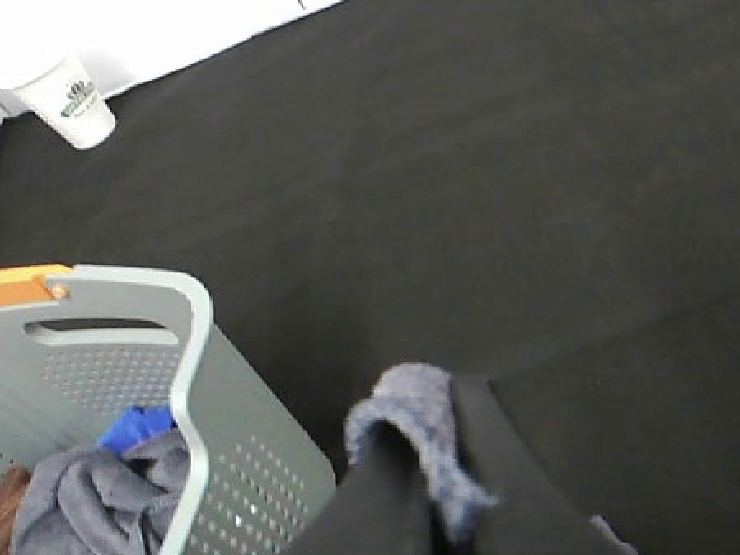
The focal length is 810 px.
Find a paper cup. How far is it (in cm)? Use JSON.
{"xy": [58, 93], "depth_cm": 90.2}
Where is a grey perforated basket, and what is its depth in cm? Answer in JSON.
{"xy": [18, 384], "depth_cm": 56.6}
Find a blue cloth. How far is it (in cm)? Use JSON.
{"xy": [135, 425], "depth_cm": 57.0}
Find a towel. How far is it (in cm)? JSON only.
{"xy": [96, 513], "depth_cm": 50.5}
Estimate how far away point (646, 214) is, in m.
0.60
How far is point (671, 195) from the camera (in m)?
0.61
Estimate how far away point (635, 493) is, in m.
0.47
